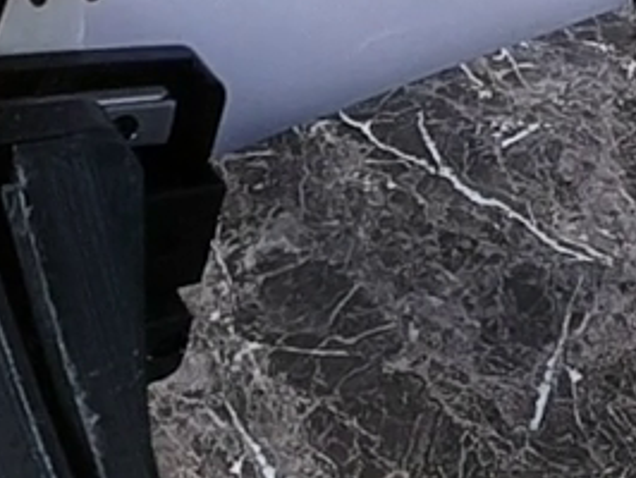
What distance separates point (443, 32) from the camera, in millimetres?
755 millimetres.

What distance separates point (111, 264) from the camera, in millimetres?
109 millimetres.

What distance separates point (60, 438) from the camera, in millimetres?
98 millimetres.

